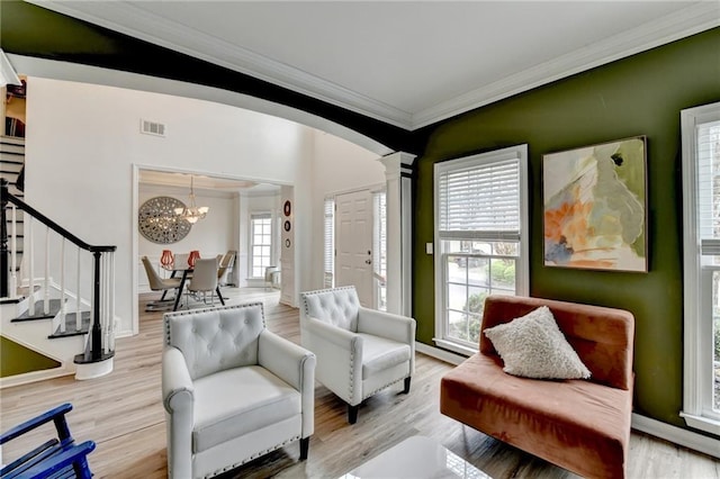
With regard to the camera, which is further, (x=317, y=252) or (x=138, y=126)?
(x=317, y=252)

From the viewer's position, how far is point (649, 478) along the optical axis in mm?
1669

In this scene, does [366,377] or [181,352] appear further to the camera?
[366,377]

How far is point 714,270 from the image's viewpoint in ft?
6.13

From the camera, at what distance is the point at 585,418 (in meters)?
1.54

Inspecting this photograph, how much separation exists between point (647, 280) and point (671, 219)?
41 centimetres

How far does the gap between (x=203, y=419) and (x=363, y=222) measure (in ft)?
11.7

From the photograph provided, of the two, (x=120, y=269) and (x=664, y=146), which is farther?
(x=120, y=269)

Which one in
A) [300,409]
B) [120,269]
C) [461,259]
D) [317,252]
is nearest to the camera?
[300,409]

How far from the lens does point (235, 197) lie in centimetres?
861

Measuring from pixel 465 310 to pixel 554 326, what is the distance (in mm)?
1074

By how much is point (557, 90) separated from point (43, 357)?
503 cm

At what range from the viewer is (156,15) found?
1.93 metres

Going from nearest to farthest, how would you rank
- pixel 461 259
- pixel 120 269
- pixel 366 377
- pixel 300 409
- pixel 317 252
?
pixel 300 409, pixel 366 377, pixel 461 259, pixel 120 269, pixel 317 252

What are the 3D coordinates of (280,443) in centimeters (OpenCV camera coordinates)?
(-43, 110, 171)

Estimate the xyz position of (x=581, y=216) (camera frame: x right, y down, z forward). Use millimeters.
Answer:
(1626, -170, 2332)

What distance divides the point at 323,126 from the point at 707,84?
2.69m

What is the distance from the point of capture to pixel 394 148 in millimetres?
3508

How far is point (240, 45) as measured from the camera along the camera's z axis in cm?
226

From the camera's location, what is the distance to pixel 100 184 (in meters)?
4.02

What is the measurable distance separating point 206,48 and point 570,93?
2.70 m

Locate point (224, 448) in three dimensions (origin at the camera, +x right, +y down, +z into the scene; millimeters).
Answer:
(-654, 1006, 1528)

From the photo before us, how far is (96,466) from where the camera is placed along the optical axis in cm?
177
